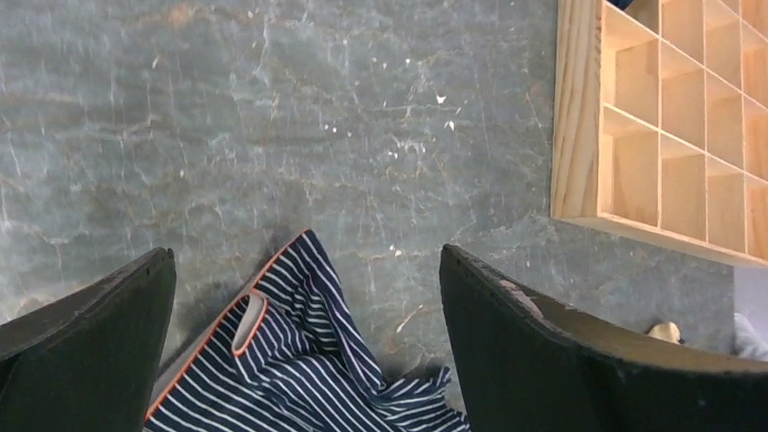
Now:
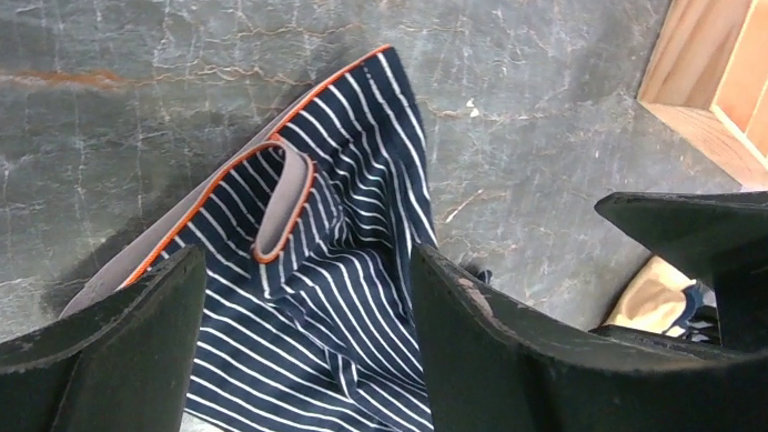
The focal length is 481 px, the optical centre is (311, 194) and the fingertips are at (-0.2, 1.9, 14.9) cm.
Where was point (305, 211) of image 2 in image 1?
[261, 327]
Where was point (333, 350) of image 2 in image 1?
[316, 429]
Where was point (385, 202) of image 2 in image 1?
[329, 321]
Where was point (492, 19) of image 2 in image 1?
[393, 193]
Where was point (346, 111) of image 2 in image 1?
[292, 269]
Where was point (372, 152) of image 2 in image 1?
[309, 290]
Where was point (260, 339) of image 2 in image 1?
[262, 424]
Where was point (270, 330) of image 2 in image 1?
[268, 417]
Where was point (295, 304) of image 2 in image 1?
[278, 393]
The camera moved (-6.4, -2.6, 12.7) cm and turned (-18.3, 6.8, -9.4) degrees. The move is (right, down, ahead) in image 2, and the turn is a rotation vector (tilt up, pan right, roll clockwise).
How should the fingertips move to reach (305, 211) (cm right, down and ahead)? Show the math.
In image 1: (261, 327)
Lens distortion: small
Without the rotation = (261, 327) rotated by (18.3, -6.8, 9.4) degrees = (196, 157)
Disparity in x = 196 - 305 = -109 px
Pixels from centre = 196 - 311 = -115 px
Depth = (focal length * move right - pixels from centre * move ahead) / disparity = (481 * (-6.4) - (-115) * 12.7) / (-109) = (-3078.4 - (-1460.5)) / (-109) = -1617.9 / (-109) = 14.8 cm
Right of the camera = (x - centre x) * depth / focal length = (305 - 311) * 14.8 / 481 = -0.2 cm
Down from the camera = (y - centre y) * depth / focal length = (211 - 194) * 14.8 / 481 = 0.5 cm
Offset = (right, down, depth) - fingertips = (-0.2, 0.5, 14.8) - (-0.2, 1.9, 14.9) = (0.0, -1.4, -0.1) cm
Between the fingers? maybe
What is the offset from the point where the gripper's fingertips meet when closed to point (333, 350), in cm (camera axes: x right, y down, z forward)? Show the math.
In image 1: (316, 429)
Lens distortion: small
Without the rotation = (316, 429) rotated by (18.3, -6.8, 9.4) degrees = (237, 255)
Disparity in x = 237 - 333 = -96 px
Pixels from centre = 237 - 311 = -74 px
Depth = (focal length * move right - pixels from centre * move ahead) / disparity = (481 * (-6.4) - (-74) * 12.7) / (-96) = (-3078.4 - (-939.8)) / (-96) = -2138.6 / (-96) = 22.3 cm
Right of the camera = (x - centre x) * depth / focal length = (333 - 311) * 22.3 / 481 = 1.0 cm
Down from the camera = (y - centre y) * depth / focal length = (350 - 194) * 22.3 / 481 = 7.2 cm
Offset = (right, down, depth) - fingertips = (1.0, 7.2, 22.3) - (-0.2, 1.9, 14.9) = (1.2, 5.3, 7.4) cm
Between the fingers? no
